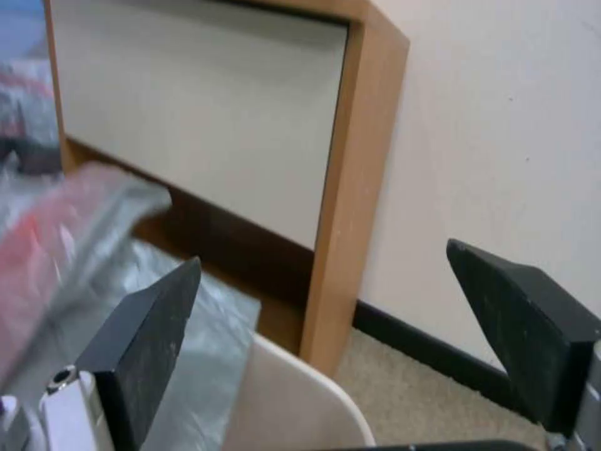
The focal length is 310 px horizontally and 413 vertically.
Question: Would you say the bag located at x=68, y=238 lies more than 0.07 metres from where the camera is? Return a boolean.
Answer: True

Question: Quick one: depth of point x=124, y=253?
Answer: 0.20 metres

Question: Say the depth of point x=581, y=217.
Answer: 0.49 metres

Question: Under 0.6 metres from the camera, point x=246, y=114? Return a boolean.
Answer: True

Question: which one closer to camera, point x=44, y=289 or point x=411, y=423?
Answer: Point x=44, y=289

Question: which one closer to camera, point x=312, y=234 or point x=299, y=373?
Answer: Point x=299, y=373

